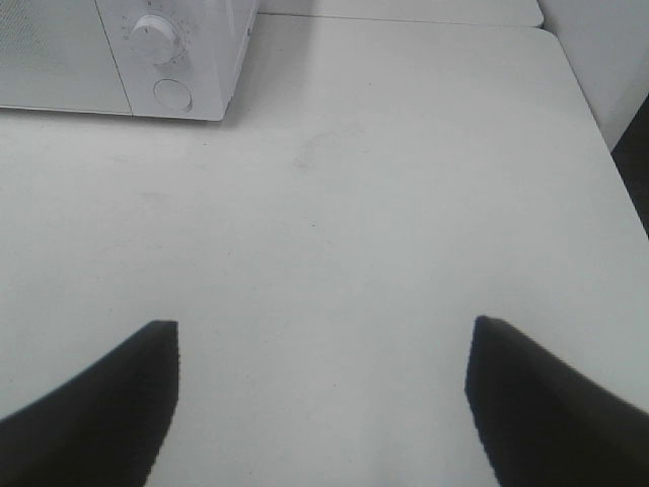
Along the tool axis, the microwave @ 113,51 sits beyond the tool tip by 39.1 centimeters.
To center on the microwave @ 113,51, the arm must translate left.
